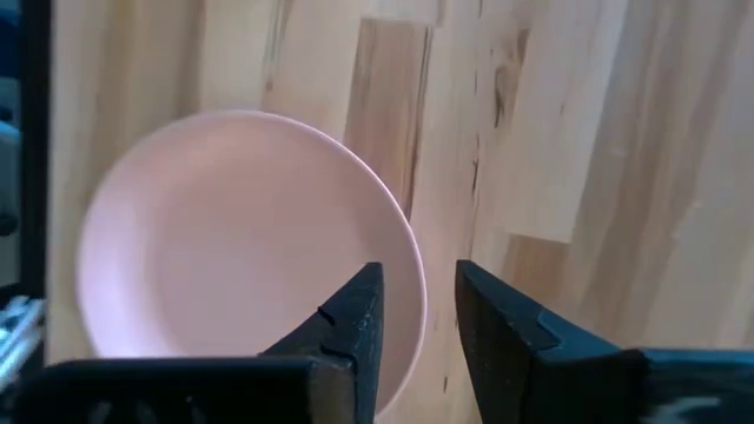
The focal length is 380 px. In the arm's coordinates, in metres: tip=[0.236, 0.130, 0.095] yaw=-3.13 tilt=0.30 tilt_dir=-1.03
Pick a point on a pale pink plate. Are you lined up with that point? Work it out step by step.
Pale pink plate: pixel (242, 216)
Going straight down, the gripper lands at: (433, 226)
Offset right in the image ≈ -0.114 m
Offset up in the image ≈ 0.003 m
Image right, in the arm's axes = (cos(yaw), sin(yaw)) = (cos(-3.13), sin(-3.13)) = (-1.000, -0.012)
Image up, in the arm's axes = (-sin(yaw), cos(yaw)) = (0.012, -1.000)
Move = offset right * image right + offset up * image up = -0.114 * (-1.000, -0.012) + 0.003 * (0.012, -1.000) = (0.114, -0.002) m
Goal = tip + move = (0.236, 0.130) + (0.114, -0.002) = (0.350, 0.128) m
Distance to move = sqrt(0.114^2 + (-0.002)^2) = 0.114 m
Lined up (within 0.02 m)? 0.114 >= 0.02, so no
